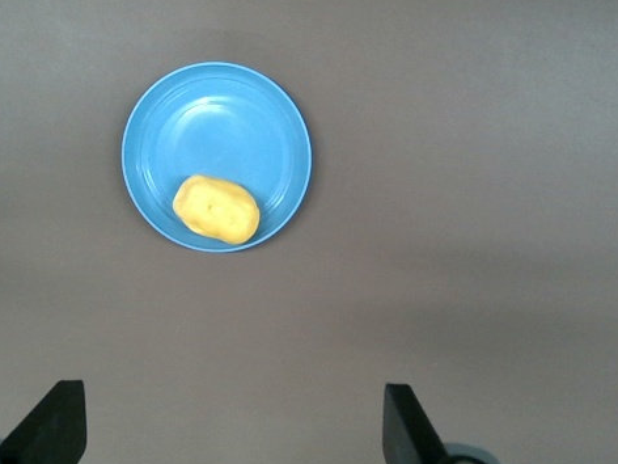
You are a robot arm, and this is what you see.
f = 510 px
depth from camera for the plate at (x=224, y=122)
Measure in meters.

0.533

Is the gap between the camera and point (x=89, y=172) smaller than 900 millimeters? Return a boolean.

true

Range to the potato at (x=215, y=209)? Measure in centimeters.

50.1

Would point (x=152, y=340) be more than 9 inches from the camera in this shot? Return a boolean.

true

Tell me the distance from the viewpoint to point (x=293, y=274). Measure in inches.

22.6

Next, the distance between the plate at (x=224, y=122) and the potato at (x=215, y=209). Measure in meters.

0.100

